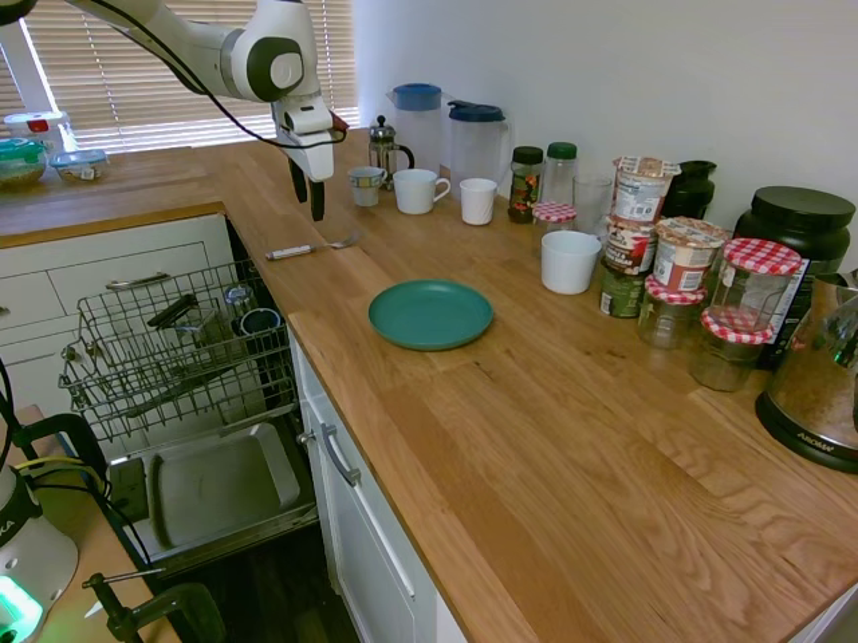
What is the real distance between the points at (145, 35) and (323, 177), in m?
0.299
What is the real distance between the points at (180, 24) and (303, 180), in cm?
32.6
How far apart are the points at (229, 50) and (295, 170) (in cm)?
27.7
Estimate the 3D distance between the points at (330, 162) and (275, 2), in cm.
23.2
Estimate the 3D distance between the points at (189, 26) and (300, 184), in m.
0.317
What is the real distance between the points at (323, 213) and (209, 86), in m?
0.274
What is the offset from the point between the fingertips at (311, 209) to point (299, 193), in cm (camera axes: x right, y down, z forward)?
-2.6, -3.4, 1.2
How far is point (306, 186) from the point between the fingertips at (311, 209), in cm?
5.0
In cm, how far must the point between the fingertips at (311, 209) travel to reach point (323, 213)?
5.2
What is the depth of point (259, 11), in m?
0.739
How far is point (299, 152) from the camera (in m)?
0.877
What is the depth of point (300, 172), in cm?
98.0
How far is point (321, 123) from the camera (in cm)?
81.9
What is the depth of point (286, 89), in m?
0.755
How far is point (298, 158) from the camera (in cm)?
89.6
